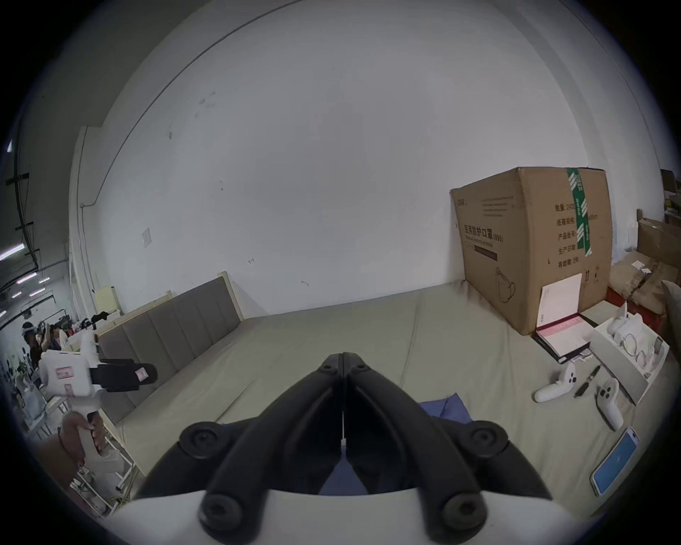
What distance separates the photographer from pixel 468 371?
1.370 feet

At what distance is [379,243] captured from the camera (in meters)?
1.06

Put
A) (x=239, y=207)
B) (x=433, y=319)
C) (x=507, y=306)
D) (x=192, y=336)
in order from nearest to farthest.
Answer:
(x=507, y=306) → (x=433, y=319) → (x=192, y=336) → (x=239, y=207)

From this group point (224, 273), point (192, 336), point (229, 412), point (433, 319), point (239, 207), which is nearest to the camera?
point (229, 412)

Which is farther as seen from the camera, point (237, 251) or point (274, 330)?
point (237, 251)

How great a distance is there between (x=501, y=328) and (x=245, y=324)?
1393 mm

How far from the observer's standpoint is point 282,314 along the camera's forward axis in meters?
1.24

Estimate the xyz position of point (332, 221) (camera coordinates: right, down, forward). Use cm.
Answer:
(-4.5, -27.8, 107.6)

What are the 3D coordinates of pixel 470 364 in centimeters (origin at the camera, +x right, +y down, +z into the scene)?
(35.3, 24.9, 43.9)

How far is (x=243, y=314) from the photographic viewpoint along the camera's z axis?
1.38 m

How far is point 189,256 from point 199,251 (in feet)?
0.52

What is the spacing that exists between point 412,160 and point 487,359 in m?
0.96

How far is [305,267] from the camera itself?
117.5cm

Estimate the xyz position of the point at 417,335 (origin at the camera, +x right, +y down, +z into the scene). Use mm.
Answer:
(272, 221, 655)

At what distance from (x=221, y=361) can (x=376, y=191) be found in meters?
1.16

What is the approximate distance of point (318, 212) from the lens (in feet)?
3.53

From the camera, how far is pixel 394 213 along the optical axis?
3.283 ft

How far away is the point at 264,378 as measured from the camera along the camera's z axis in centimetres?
62.6

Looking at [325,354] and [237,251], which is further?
[237,251]

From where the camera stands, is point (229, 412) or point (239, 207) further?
point (239, 207)

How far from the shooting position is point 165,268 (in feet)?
4.87

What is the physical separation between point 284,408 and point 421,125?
48.50 inches

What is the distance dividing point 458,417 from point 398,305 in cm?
65.7
